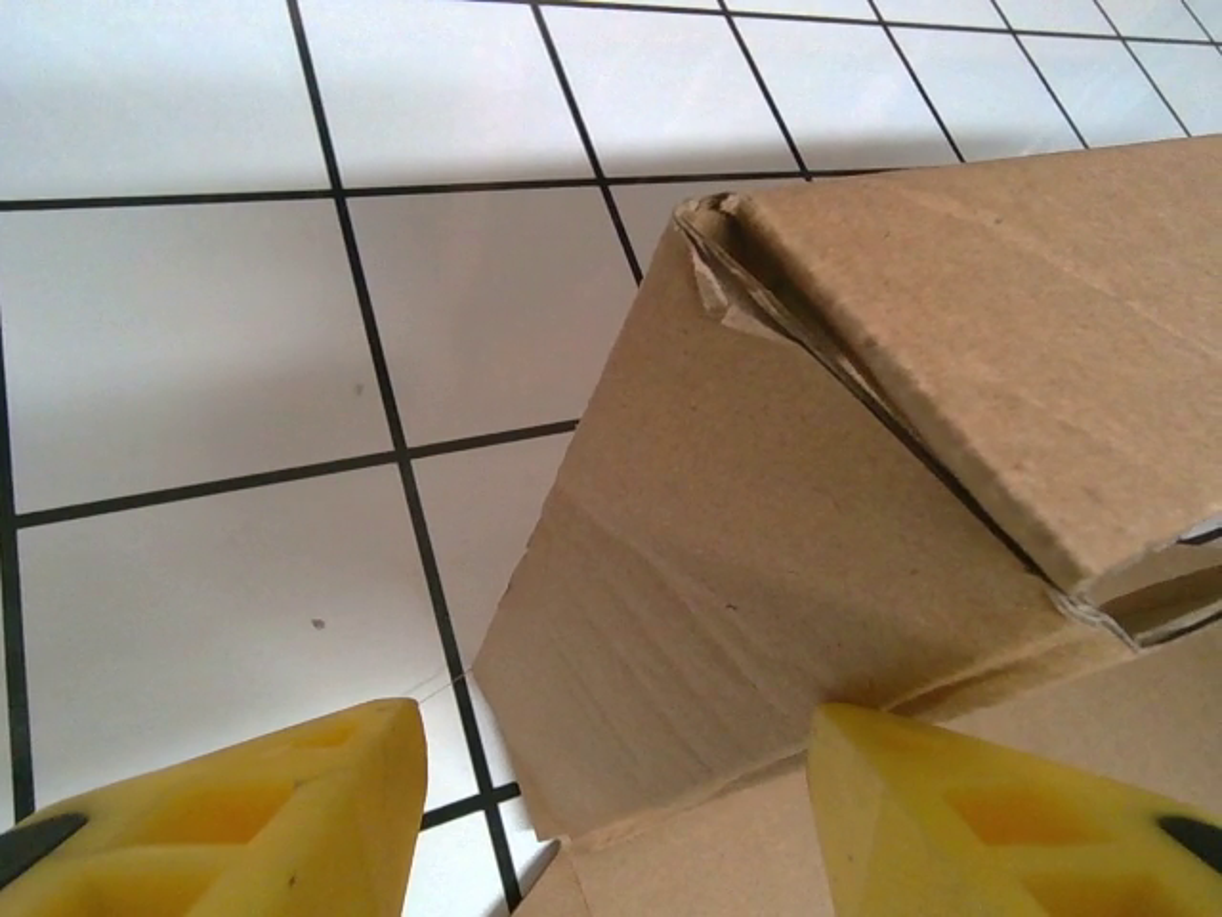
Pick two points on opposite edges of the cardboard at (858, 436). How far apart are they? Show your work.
Physical size: about 6.0 cm
Opposite edges: (772, 191), (956, 713)
Size in pixels = sqrt((956 - 772)^2 + (713 - 191)^2) = 553 px
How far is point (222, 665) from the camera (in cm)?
19.1
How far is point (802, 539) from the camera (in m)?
0.084
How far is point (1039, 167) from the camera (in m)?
0.095
